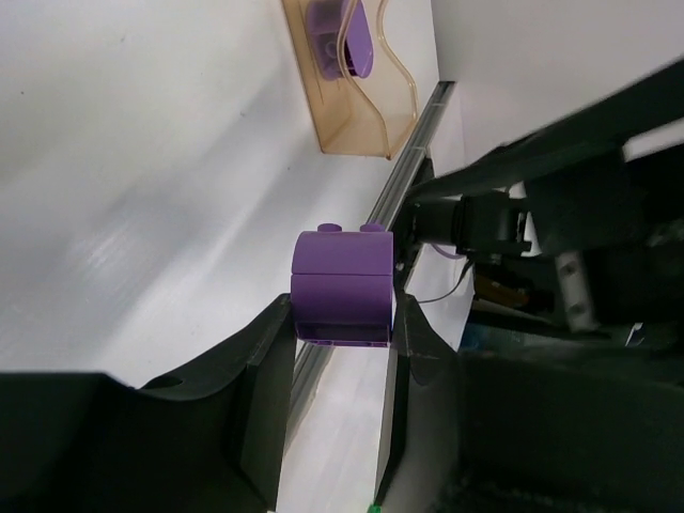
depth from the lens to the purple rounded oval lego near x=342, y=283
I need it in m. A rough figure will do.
Around 0.13 m.
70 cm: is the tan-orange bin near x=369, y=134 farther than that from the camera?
no
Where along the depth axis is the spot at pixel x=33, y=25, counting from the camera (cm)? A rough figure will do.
16 cm.
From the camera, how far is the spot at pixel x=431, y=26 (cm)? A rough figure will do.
Looks like 58 cm.
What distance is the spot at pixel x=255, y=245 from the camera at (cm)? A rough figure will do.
About 30 cm from the camera.
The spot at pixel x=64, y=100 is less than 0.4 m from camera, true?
yes
